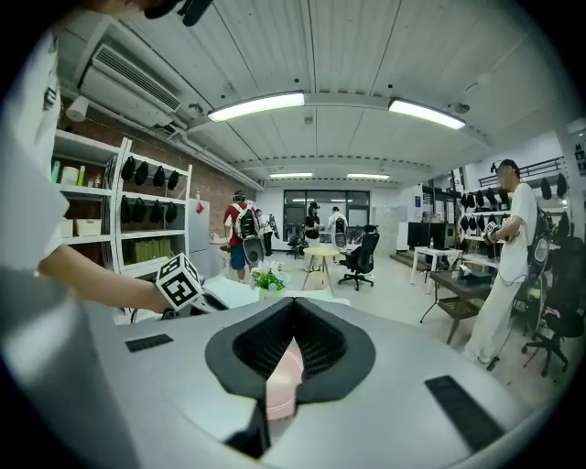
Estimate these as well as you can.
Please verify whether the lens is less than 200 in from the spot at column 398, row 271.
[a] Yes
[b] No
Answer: a
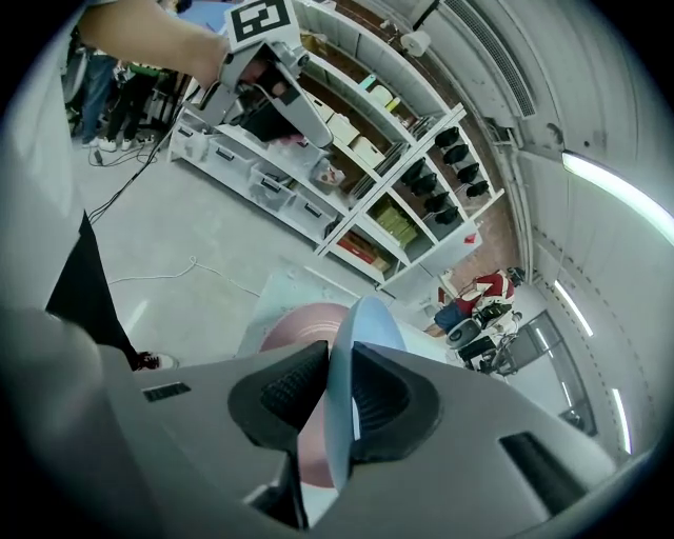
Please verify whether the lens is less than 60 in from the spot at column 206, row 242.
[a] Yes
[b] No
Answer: a
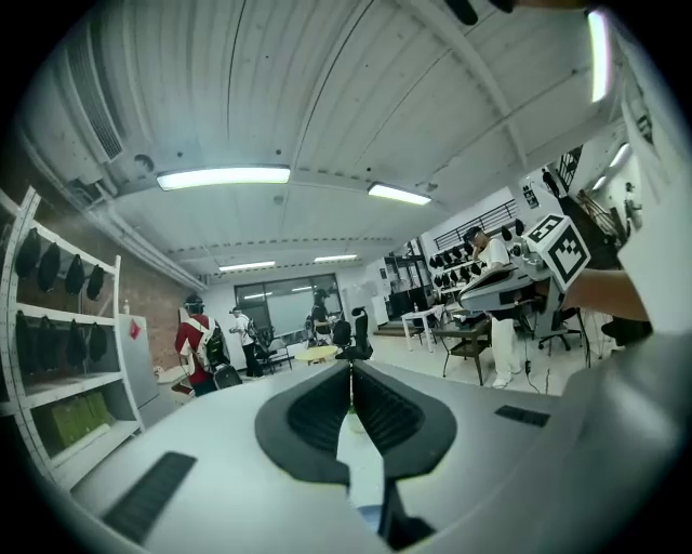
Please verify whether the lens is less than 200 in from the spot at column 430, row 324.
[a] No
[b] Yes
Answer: b
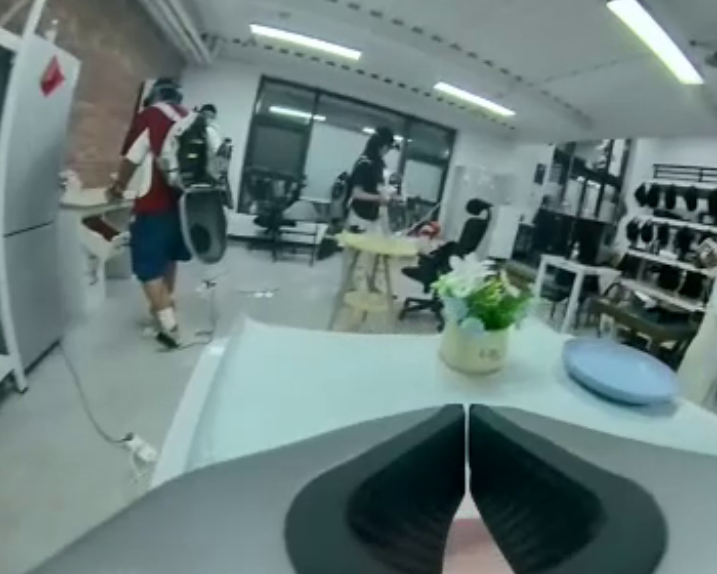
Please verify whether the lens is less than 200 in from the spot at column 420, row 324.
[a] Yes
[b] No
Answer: a
